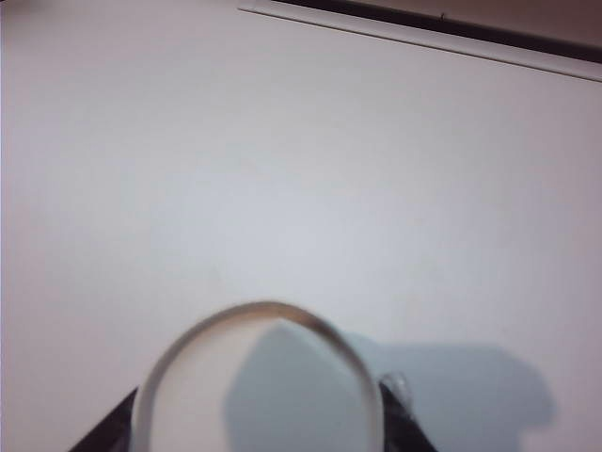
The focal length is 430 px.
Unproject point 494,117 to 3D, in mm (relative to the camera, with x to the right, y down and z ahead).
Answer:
(106, -61, 244)

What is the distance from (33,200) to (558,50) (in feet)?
1.049

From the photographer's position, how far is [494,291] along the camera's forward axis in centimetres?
19.3

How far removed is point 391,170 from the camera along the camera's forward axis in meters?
0.228

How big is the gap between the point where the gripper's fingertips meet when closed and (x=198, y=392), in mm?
16

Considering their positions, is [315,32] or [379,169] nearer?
[379,169]

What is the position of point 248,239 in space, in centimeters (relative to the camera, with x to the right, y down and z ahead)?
(-2.8, 0.7, 21.1)

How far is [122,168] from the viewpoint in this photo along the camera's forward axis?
236mm

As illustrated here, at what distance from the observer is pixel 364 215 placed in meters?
0.215

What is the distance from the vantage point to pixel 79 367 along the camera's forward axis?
184 millimetres

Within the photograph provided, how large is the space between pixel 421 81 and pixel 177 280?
0.182m

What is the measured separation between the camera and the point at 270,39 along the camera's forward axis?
0.285 meters

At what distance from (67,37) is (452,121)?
262 mm

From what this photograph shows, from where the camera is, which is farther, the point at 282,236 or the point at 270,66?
the point at 270,66

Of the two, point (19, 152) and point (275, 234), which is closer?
point (275, 234)

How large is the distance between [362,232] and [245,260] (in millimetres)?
59

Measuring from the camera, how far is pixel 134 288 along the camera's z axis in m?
0.200

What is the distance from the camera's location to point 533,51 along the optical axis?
26.9 centimetres

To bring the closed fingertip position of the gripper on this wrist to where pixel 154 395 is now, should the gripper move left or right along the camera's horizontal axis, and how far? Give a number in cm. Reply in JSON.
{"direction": "left", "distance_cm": 2.4}

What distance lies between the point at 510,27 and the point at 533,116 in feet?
0.253

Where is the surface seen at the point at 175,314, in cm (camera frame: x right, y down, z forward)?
(-5.9, 4.0, 19.4)

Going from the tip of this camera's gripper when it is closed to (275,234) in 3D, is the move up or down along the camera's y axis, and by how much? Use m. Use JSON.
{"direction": "up", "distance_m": 0.033}

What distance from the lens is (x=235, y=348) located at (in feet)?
0.335

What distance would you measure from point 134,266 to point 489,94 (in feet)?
0.715

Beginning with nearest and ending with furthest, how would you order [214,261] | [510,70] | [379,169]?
[214,261] < [379,169] < [510,70]

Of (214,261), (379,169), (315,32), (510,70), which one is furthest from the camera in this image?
(315,32)

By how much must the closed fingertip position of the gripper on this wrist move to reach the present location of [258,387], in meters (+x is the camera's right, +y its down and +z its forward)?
(-0.002, 0.000, 0.002)
